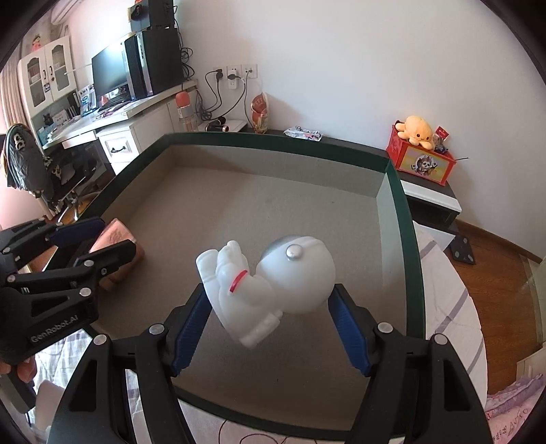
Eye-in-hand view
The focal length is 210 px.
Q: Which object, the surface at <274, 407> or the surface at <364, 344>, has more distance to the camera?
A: surface at <274, 407>
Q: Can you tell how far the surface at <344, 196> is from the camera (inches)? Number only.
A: 8.9
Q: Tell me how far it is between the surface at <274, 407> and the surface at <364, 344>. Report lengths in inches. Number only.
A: 3.4
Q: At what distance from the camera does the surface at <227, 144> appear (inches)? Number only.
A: 9.0
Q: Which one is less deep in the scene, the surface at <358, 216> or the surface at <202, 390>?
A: surface at <202, 390>
